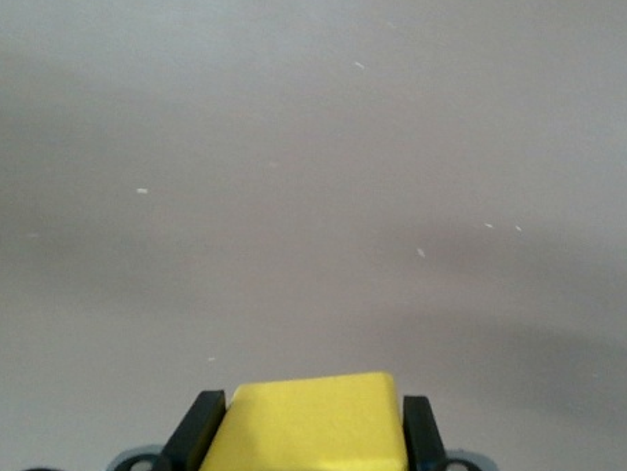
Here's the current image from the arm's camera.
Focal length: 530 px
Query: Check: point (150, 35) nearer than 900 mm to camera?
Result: Yep
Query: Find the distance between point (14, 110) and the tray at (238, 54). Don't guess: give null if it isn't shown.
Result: null
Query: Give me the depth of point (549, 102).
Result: 352 mm
